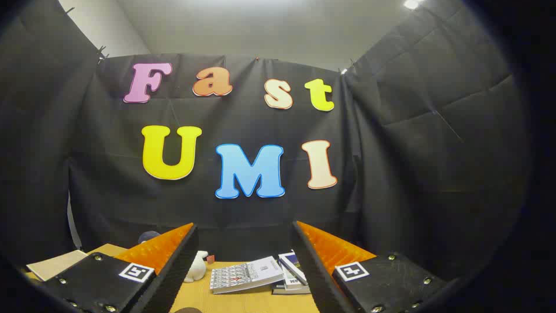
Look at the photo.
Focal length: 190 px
the depth at the spot at pixel (185, 35)? Reply in plain English. From the lens, the spot at pixel (185, 35) is about 190.4 centimetres away.
What's the distance to the small white toy at (197, 266) from the camera position? Reply in plain English. The small white toy at (197, 266) has a depth from the camera of 50.9 centimetres.
Distance of the spot at pixel (349, 171) from camera < 220 centimetres? Answer yes or no. Yes.
Let me know the depth of the spot at pixel (161, 123). Reply in plain English. Seen from the camera, the spot at pixel (161, 123) lies at a depth of 88.3 centimetres.
Which lies at a shorter distance from the camera: the spot at pixel (190, 181) or the spot at pixel (161, 32)? Reply in plain English. Measured from the camera, the closer of the spot at pixel (190, 181) and the spot at pixel (161, 32) is the spot at pixel (190, 181).
distance camera the spot at pixel (154, 144)
Reply in plain English. The range from the camera to the spot at pixel (154, 144) is 84.4 centimetres.
Does the spot at pixel (209, 222) sit beyond the 50 centimetres mark from the camera? Answer yes or no. Yes.
